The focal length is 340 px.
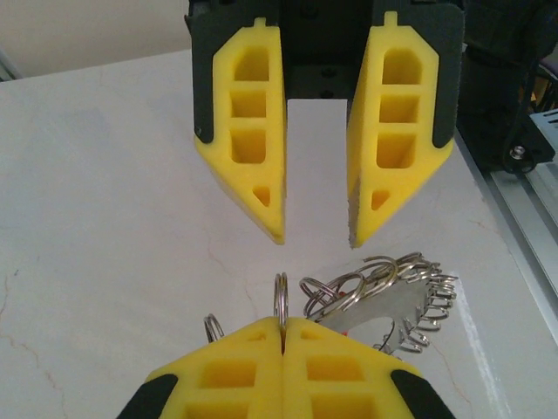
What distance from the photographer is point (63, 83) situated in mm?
575

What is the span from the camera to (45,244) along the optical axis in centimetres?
37.0

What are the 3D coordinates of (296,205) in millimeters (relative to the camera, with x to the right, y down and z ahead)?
(18, -3, 349)

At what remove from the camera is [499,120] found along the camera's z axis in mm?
358

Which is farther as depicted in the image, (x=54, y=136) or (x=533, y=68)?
(x=54, y=136)

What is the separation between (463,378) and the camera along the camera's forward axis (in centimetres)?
23.9

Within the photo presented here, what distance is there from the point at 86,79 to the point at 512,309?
2.166ft

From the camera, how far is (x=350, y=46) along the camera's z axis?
0.418ft

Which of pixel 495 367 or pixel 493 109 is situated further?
pixel 493 109

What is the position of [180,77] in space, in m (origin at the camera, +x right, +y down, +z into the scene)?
(-0.154, -0.204, 0.530)

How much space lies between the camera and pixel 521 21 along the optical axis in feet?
0.91

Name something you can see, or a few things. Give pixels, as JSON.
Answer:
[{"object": "small split ring", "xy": [281, 305]}, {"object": "keyring", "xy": [394, 302]}]

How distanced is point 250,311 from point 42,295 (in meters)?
0.21

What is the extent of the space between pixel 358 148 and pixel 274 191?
2.9cm

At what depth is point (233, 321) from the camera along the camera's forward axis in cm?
28.8

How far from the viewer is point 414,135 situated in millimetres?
97

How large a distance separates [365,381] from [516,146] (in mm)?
360

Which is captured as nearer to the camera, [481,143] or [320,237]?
[320,237]
